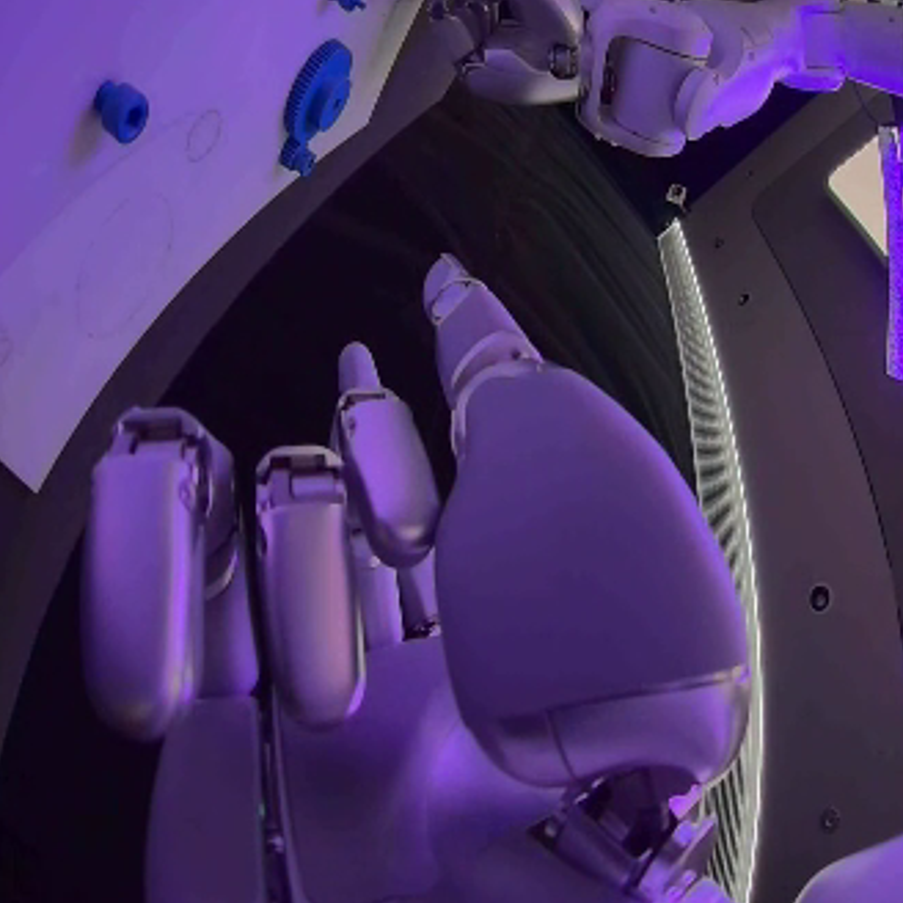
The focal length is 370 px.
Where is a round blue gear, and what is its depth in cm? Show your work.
Location: (320, 89)
Edge pixels: (295, 141), (343, 45)
Size in the image = sqrt((343 - 295)^2 + (141 - 45)^2) = 107 px
Actual size ≈ 6.0 cm
Distance = focal length * actual size / size in the image = 370 * 6.0 / 107 = 20.7 cm
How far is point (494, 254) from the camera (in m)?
1.142
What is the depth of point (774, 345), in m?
1.504
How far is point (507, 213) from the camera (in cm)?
130.2
